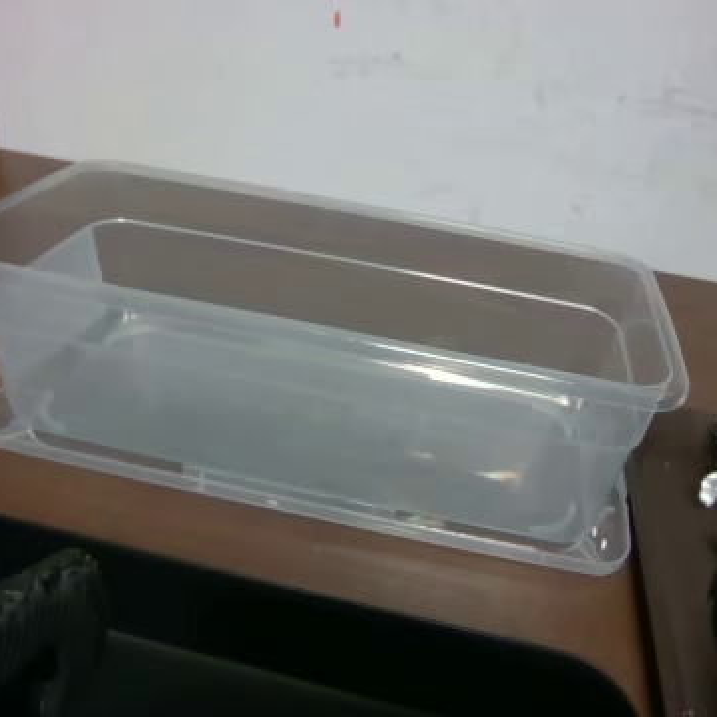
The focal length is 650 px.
Measure how far the tub at pixel <325, 379> is from the gripper's fingertips. Use cm. Round it. Answer in JSON.
Answer:
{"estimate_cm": 17}
